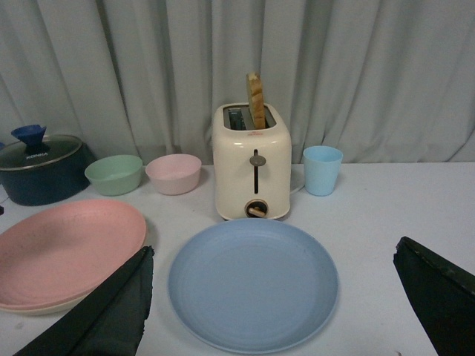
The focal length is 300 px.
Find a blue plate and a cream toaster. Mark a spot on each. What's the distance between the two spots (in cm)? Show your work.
Blue plate: pixel (253, 282), depth ≈ 41.0 cm
Cream toaster: pixel (251, 157), depth ≈ 44.5 cm
Gap across the image ≈ 17.6 cm
Depth gap = 44.5 - 41.0 = 3.5 cm
Distance = √(gap across the image² + depth gap²) = √(17.6² + 3.5²) = 17.9 cm
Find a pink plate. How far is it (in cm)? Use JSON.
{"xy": [60, 252], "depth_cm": 47.0}
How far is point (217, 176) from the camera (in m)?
0.50
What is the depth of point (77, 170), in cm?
62.7
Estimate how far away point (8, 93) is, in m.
0.63
